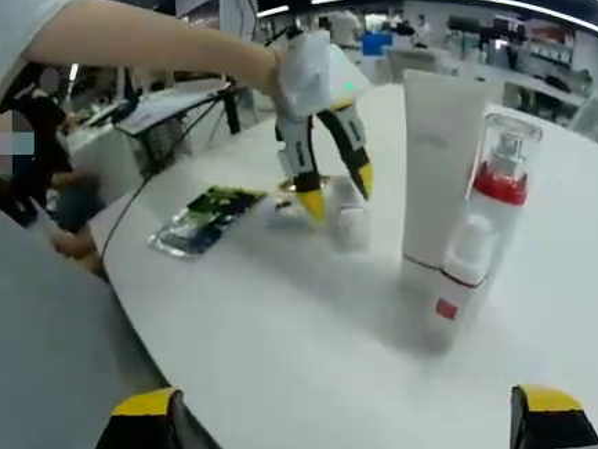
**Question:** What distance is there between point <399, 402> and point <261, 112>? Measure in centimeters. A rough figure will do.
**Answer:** around 375 centimeters

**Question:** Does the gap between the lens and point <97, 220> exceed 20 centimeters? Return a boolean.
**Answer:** true

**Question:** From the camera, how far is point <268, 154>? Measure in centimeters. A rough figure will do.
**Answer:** around 57 centimeters

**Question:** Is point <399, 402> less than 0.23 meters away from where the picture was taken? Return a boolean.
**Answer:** true

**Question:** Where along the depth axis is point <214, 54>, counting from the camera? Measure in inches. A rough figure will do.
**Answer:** around 10 inches

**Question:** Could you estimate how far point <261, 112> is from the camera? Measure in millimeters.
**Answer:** around 3534 millimeters

